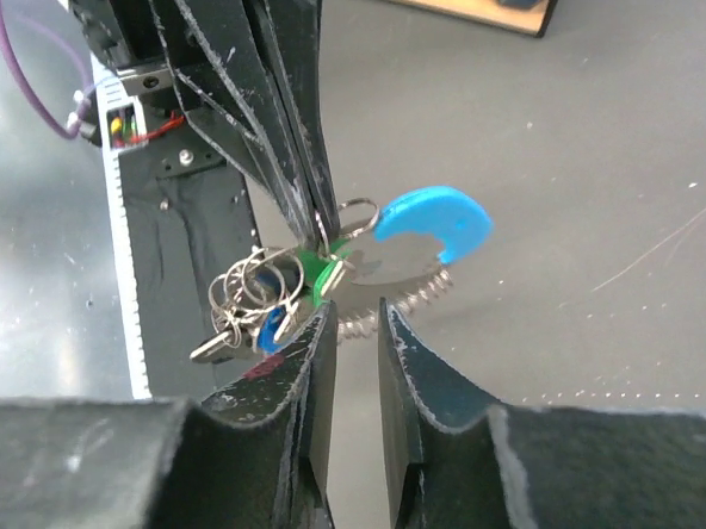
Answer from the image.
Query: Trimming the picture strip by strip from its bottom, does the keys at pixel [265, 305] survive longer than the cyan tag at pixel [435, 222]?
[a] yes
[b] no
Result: b
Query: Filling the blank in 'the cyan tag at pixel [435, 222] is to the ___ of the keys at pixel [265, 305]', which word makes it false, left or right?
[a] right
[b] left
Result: b
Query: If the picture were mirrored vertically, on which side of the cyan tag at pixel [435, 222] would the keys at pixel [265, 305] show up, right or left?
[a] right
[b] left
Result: b
